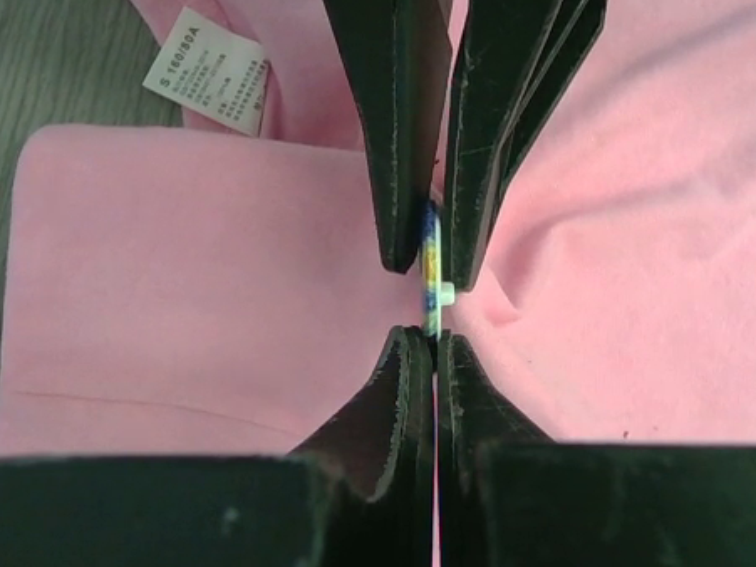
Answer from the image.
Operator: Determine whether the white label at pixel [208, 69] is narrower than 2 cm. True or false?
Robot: false
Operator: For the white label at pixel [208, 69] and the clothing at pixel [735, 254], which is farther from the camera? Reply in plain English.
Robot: Of the white label at pixel [208, 69] and the clothing at pixel [735, 254], the one farther from the camera is the clothing.
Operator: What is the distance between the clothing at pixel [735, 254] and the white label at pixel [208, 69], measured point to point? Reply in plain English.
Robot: A string stretched from the clothing at pixel [735, 254] to the white label at pixel [208, 69] would measure 21.9 cm.
